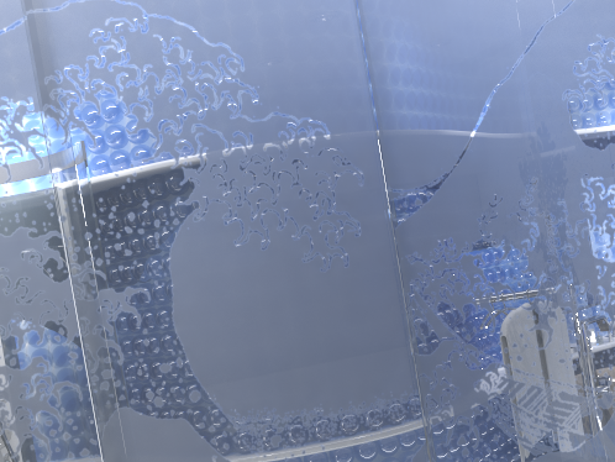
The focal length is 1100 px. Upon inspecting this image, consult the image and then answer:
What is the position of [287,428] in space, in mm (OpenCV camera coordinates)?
(-66, 643, 3544)

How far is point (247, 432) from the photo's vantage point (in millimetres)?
3501

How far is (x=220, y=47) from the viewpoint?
3579 millimetres

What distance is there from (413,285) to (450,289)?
0.14m

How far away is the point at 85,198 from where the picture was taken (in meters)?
3.41

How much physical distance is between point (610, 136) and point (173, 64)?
160 centimetres

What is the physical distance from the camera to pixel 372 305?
12.0ft

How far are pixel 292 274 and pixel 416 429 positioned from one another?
2.24 ft

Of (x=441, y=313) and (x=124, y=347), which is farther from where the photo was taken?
(x=441, y=313)

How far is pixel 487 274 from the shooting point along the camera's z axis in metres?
3.78

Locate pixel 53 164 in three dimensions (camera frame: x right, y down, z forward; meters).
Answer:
(-0.77, -0.20, 3.39)

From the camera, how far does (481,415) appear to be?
3.73 m

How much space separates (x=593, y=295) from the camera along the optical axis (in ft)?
12.8

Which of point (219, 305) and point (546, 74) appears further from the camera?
point (546, 74)

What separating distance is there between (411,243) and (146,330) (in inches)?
36.9

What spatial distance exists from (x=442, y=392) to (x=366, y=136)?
905 mm

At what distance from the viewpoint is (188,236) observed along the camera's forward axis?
3496 millimetres

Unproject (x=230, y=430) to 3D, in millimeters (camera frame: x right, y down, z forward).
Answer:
(-247, 639, 3484)

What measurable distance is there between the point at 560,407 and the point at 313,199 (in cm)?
116

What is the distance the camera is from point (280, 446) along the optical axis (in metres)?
3.53

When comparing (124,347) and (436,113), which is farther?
(436,113)
